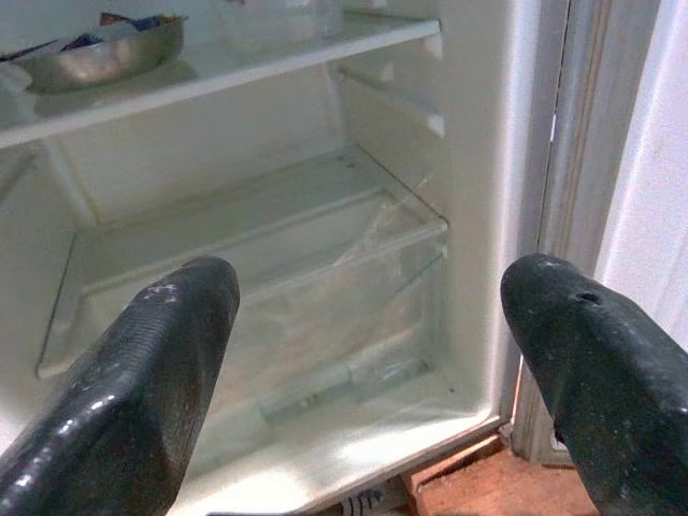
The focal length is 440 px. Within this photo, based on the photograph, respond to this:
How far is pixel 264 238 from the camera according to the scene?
0.504 metres

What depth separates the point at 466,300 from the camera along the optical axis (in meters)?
0.444

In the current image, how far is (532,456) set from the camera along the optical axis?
46.4 centimetres

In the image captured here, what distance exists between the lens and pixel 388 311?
0.489 metres

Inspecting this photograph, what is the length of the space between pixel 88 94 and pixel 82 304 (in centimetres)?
22.5

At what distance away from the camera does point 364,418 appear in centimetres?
52.9

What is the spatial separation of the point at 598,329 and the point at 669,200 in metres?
0.216

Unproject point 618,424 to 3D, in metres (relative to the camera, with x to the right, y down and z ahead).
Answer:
(0.040, 0.024, 0.064)

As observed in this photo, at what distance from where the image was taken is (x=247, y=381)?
0.465 meters

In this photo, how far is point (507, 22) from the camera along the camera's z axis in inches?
10.16

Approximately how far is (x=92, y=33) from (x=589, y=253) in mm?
408

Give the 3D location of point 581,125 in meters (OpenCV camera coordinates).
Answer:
(0.138, -0.078, 0.258)

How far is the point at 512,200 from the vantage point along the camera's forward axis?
32.4 cm

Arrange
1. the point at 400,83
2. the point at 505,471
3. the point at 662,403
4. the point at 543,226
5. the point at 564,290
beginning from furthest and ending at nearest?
the point at 505,471
the point at 400,83
the point at 543,226
the point at 564,290
the point at 662,403

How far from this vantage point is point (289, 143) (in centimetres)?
59.6

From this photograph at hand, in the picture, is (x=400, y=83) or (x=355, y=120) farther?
(x=355, y=120)

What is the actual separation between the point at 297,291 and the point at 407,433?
22.0 cm

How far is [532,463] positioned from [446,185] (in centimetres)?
33.9

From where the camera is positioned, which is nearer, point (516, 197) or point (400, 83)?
point (516, 197)

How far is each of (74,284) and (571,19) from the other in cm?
49.2

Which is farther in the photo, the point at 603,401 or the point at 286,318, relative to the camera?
the point at 286,318

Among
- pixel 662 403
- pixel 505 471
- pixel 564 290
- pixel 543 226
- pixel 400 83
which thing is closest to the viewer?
pixel 662 403

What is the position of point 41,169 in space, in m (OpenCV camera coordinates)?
(-0.330, -0.097, 0.478)
